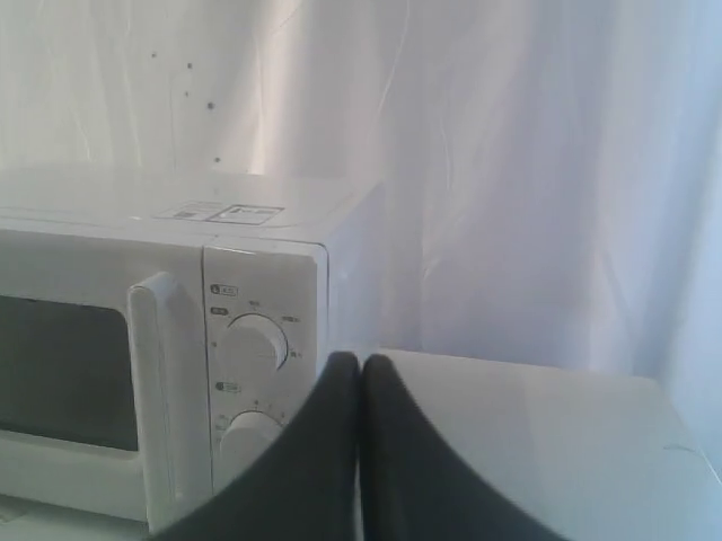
[request] Where along the depth axis is the microwave at 170,339, counting from the camera in centimeters? Digits only.
[reply] 38.3
[request] How far does the camera sit from the spot at 49,228 in centimeters? Digits only.
[reply] 41.4
[request] Which sits closer to the camera, the spot at 309,422 or the spot at 656,23, in this frame?
[reply] spot at 309,422
[request] Report the point-to-point distance between the spot at 714,46 and the microwave at 170,339. (Unit: centimeters) Digits only.
[reply] 60.2
[request] Distance between the spot at 656,23 and the spot at 309,422 please
(Unit: centimeters) Digits only.
[reply] 65.4
